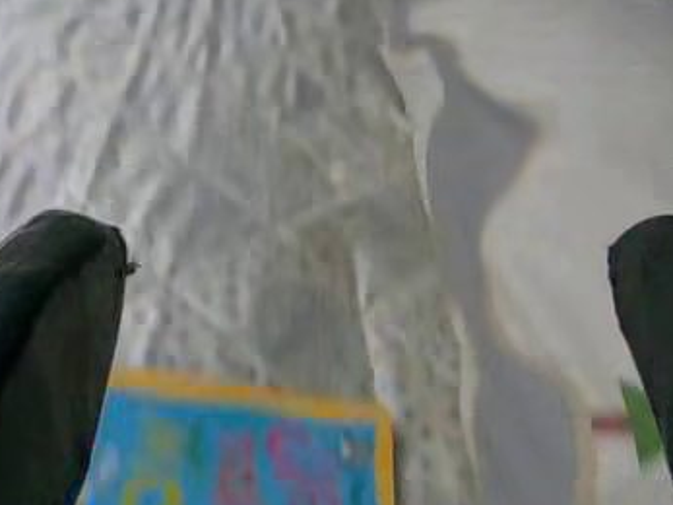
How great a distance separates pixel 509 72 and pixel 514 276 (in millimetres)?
182

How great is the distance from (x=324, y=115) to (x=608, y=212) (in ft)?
1.157

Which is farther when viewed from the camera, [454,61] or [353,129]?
[353,129]

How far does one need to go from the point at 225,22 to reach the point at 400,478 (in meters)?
0.546

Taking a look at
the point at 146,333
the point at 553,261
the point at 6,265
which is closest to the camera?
the point at 6,265

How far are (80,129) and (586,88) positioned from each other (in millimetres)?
415

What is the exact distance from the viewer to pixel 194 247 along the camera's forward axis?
0.587 meters

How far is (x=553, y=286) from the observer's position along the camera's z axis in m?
0.431

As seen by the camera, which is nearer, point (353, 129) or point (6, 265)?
point (6, 265)

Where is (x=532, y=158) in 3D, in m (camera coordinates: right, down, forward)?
(0.121, -0.059, 0.490)

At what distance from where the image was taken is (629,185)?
451 millimetres

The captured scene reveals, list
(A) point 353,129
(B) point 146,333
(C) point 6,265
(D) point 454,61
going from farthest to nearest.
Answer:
1. (A) point 353,129
2. (D) point 454,61
3. (B) point 146,333
4. (C) point 6,265

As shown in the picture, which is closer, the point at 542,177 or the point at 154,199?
the point at 542,177

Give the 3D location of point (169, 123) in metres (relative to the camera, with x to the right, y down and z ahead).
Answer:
(-0.148, -0.115, 0.695)

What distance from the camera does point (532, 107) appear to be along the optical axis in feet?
1.710

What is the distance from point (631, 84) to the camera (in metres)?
0.511

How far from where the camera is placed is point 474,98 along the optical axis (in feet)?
1.860

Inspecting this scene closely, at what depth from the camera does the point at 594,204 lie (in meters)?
0.450

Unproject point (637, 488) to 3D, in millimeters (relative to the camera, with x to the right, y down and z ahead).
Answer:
(127, 99, 349)

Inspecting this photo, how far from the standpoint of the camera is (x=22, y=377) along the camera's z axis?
69 millimetres

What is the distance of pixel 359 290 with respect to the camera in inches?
23.08

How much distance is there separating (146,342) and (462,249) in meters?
0.214

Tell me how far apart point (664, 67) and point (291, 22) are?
44.9 cm
